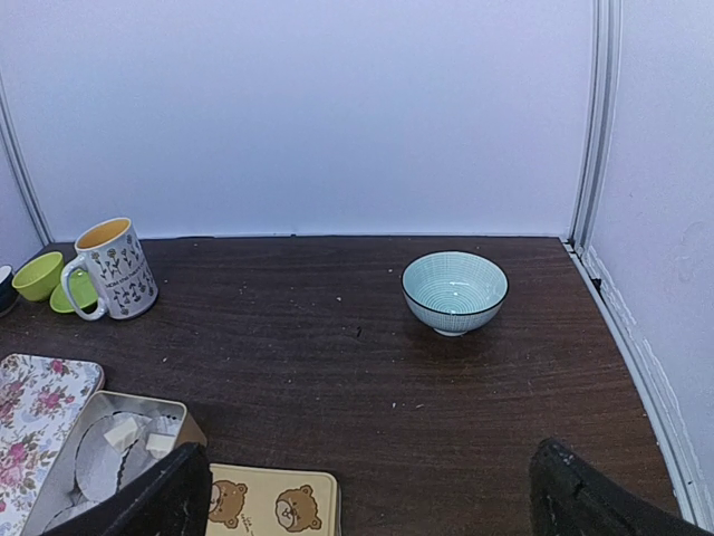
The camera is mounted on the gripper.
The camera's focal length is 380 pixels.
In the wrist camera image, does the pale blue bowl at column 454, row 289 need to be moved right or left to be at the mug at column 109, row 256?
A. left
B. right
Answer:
A
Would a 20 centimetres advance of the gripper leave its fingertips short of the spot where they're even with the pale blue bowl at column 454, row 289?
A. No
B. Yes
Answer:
B
